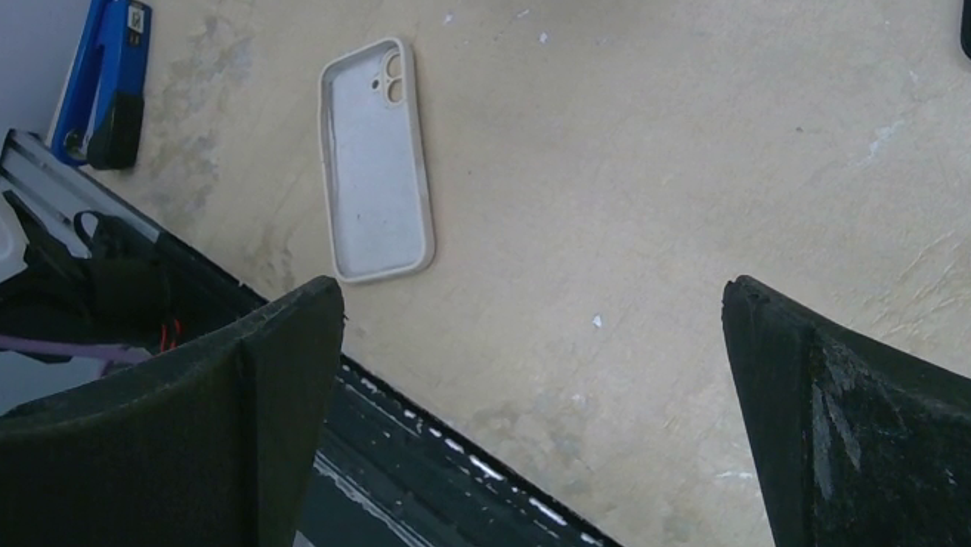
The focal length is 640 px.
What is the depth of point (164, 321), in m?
0.474
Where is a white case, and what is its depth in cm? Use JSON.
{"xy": [368, 110], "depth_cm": 42.5}
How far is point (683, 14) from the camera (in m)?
0.335
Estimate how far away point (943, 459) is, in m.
0.068
